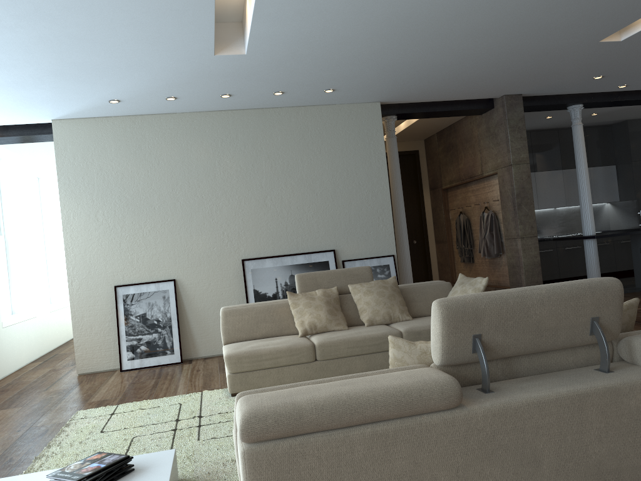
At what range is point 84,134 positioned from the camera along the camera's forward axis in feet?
21.5

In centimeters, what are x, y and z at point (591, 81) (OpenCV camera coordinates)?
(360, -211, 736)

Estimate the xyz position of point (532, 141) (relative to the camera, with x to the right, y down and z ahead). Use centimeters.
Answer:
(406, -190, 1065)

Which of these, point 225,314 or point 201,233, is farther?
point 201,233

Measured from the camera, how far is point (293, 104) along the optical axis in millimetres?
6967

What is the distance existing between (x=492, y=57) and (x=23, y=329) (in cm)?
696

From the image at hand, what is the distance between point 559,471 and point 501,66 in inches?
207

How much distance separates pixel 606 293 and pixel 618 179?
10126 millimetres

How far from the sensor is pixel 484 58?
590cm

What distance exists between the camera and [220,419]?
404cm

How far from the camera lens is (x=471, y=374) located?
2158 millimetres

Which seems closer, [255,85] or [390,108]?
[255,85]

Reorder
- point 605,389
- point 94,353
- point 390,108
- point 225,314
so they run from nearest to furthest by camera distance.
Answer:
point 605,389 < point 225,314 < point 94,353 < point 390,108

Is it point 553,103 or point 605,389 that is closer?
point 605,389

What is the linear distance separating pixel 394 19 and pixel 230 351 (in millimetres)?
3104

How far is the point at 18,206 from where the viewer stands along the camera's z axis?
8.28 meters

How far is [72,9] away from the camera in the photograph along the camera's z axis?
383 cm

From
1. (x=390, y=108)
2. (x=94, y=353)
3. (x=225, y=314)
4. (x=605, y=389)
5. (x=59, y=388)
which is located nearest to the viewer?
(x=605, y=389)

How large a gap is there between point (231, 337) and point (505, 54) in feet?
13.2

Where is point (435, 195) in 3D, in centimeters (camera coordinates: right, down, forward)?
(212, -82, 1020)

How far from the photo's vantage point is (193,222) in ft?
22.2

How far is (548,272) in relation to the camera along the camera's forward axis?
1016 cm

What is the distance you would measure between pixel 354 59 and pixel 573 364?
4.02 metres
